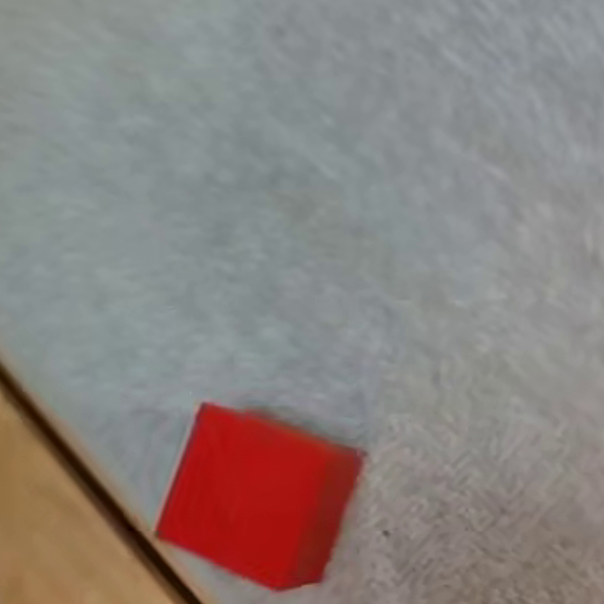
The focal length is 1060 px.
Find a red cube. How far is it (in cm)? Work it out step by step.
Location: (261, 495)
Edges: (178, 467), (339, 529)
Size in pixels = √((339 - 178)² + (529 - 467)²) = 173 px
True size ≈ 5.1 cm
Distance from the camera = focal length × true size / size in pixels = 1060 × 5.1 / 173 = 31.2 cm
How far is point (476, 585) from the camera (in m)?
0.298
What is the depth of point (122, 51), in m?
0.378
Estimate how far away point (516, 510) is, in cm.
29.7
